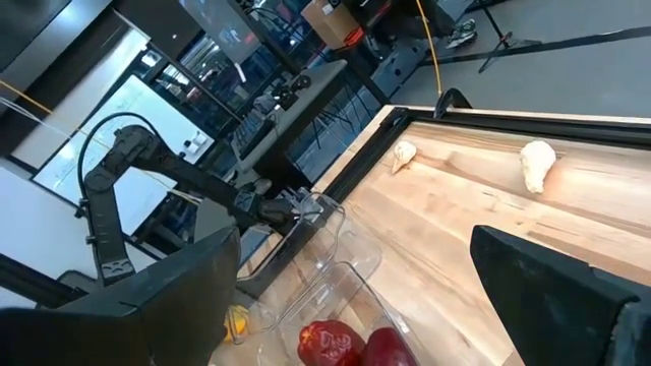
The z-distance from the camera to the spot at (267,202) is 0.70 m.
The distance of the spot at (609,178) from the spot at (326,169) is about 2.80 m.
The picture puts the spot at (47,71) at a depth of 2.73 m.
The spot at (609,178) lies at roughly 0.35 m from the camera.
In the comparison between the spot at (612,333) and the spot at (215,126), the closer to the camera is the spot at (612,333).
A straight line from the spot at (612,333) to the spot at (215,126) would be 3.50 m long.
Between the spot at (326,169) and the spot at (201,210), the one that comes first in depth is the spot at (201,210).
